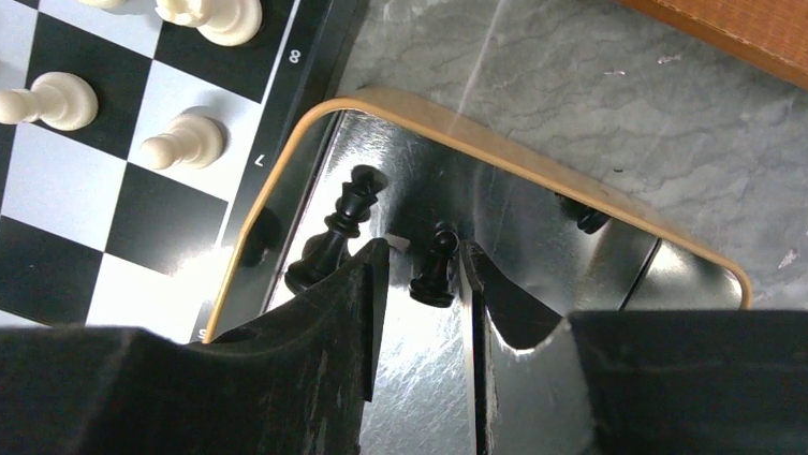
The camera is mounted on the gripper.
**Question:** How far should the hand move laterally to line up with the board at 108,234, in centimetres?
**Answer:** Left: 9.7 cm

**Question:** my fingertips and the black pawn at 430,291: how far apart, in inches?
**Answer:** 0.5 in

